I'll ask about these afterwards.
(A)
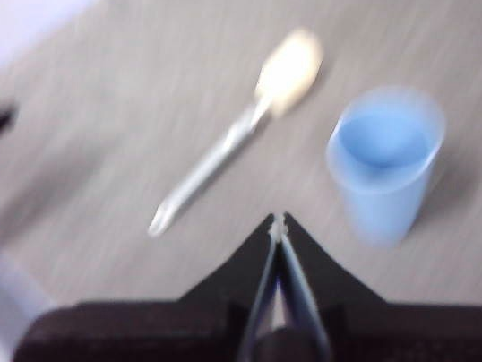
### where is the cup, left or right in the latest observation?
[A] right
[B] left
A

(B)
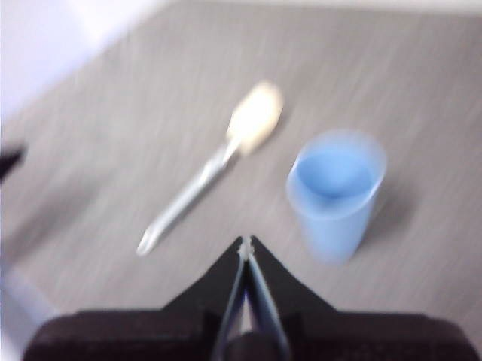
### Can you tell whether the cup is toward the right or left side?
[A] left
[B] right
B

